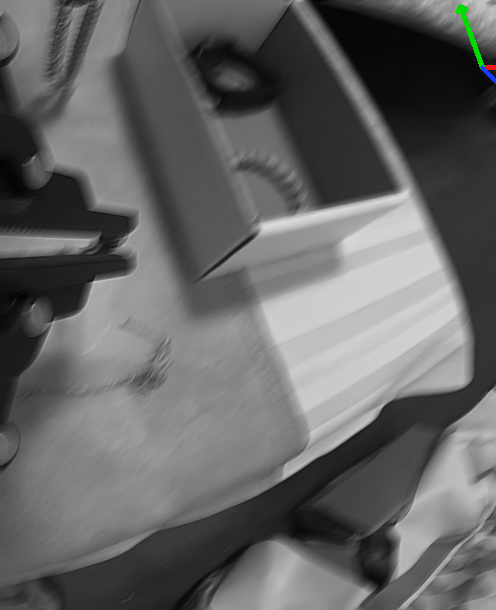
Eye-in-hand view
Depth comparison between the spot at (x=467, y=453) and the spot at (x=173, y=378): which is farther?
The spot at (x=467, y=453).
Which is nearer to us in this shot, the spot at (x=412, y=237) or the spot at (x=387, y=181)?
The spot at (x=387, y=181).
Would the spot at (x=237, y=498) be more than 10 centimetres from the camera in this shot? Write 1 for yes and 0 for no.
1
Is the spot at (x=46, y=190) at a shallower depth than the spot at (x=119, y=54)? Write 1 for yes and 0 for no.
1
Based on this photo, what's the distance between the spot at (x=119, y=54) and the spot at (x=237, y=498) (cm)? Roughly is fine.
About 31 centimetres.
